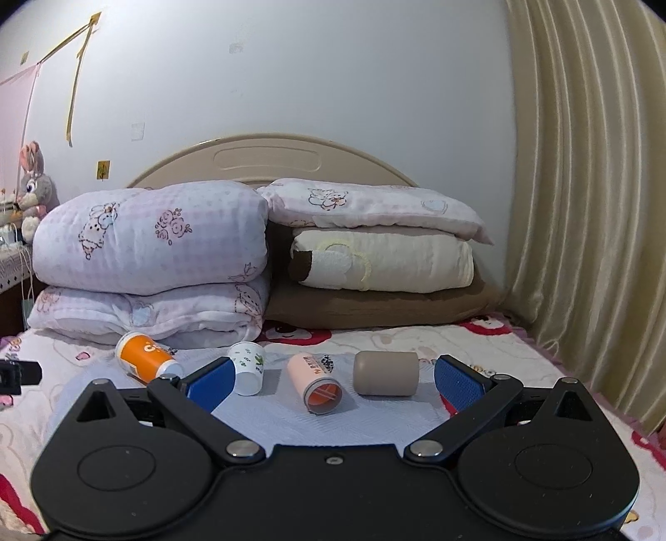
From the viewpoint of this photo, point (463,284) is 0.810 m away.
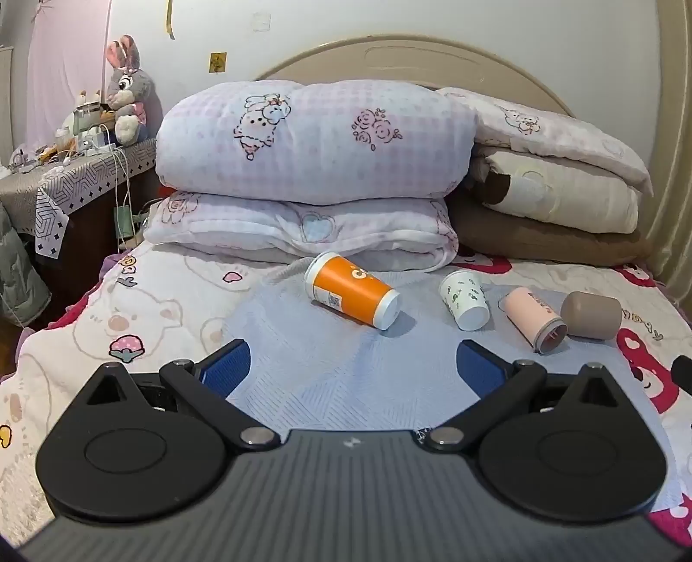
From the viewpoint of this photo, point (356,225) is 0.612 m away.
